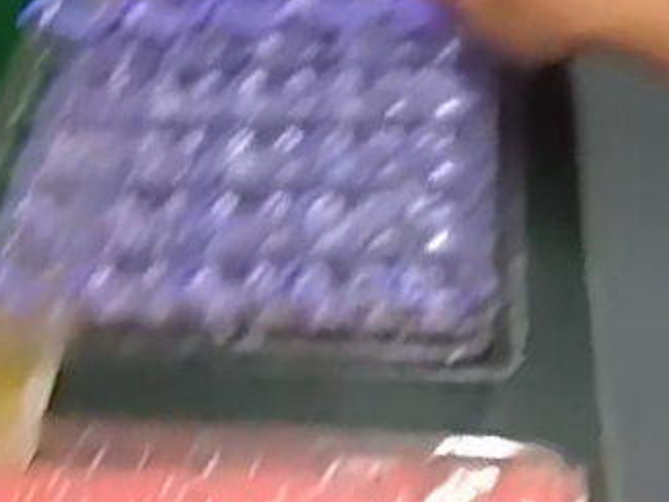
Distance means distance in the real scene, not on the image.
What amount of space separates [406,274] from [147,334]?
11.6cm

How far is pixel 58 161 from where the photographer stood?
0.664 meters

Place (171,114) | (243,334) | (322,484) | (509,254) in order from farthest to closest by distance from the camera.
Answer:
(171,114), (509,254), (243,334), (322,484)

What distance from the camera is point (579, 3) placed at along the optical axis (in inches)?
23.21

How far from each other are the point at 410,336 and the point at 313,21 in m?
0.207

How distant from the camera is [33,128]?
0.688 metres

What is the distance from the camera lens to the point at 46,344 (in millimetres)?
604

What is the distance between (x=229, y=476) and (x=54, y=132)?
230 mm

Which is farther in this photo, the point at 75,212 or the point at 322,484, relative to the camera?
the point at 75,212

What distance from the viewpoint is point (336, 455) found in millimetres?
532

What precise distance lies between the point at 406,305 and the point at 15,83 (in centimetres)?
26.0

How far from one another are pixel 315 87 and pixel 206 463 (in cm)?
21.6

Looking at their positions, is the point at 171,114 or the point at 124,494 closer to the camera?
the point at 124,494

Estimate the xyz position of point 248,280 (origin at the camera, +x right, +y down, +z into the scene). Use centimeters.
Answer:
(-3.8, 1.3, 58.4)

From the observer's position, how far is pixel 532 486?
52.1cm

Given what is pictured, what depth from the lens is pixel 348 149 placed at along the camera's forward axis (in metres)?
0.631

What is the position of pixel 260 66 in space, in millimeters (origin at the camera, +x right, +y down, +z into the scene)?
(-38, -95, 689)

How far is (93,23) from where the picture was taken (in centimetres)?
70.0

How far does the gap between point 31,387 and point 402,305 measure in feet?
0.568

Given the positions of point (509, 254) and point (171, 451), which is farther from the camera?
point (509, 254)

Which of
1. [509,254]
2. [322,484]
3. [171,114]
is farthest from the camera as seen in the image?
[171,114]

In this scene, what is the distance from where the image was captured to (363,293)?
572 millimetres

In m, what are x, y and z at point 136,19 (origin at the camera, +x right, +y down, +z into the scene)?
(-0.104, -0.122, 0.702)
